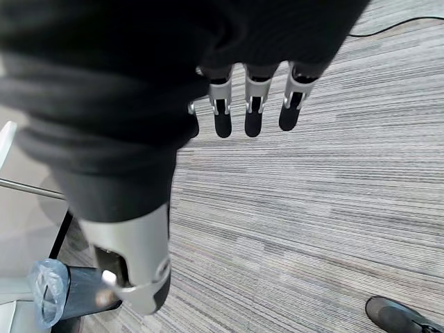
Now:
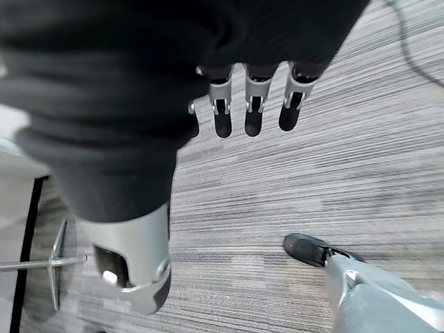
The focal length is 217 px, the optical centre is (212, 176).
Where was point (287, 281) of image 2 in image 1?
[279, 270]
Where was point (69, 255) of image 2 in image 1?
hidden
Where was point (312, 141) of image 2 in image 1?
[340, 152]
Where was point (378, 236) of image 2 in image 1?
[374, 253]
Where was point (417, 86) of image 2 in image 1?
out of view
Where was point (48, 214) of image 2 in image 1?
hidden
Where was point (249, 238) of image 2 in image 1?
[257, 225]
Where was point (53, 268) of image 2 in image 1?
hidden
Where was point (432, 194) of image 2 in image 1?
[440, 228]
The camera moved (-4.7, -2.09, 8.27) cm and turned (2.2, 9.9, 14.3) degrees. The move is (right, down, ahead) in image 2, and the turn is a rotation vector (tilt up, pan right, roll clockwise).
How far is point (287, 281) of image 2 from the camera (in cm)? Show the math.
Same point in image 1: (279, 270)
Lens distortion: small
With the camera's turn undone = (279, 270) rotated by (-2.2, -9.9, -14.3) degrees = (262, 261)
Shift in x = 262 - 287 = -25 px
Pixels from centre = 262 - 212 = 50 px
Depth = (focal length * move right - pixels from centre * move ahead) / shift = (217 * (-4.7) - 50 * 8.27) / (-25) = (-1019.9 - 413.5) / (-25) = -1433.4 / (-25) = 57.3 cm
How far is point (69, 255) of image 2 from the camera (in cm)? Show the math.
Same point in image 1: hidden, so can't triangulate
Depth by eye ~ 115.6 cm
